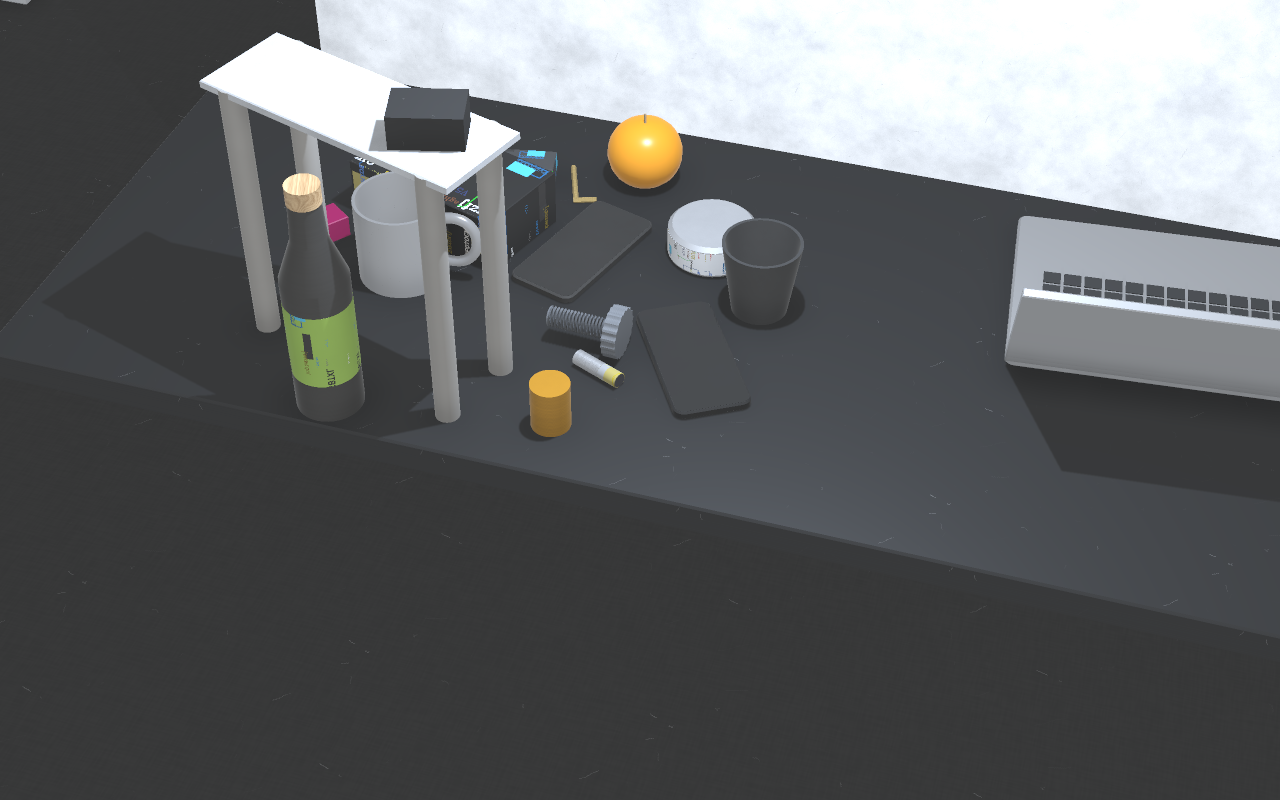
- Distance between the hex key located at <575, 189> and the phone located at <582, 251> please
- 0.3 feet
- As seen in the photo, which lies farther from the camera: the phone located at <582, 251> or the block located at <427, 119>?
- The phone
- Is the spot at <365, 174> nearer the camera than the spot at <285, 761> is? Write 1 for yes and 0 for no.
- 1
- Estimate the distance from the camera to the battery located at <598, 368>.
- 5.6 feet
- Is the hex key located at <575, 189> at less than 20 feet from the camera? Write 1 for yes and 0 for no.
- 1
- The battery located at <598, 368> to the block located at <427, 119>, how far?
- 1.0 feet
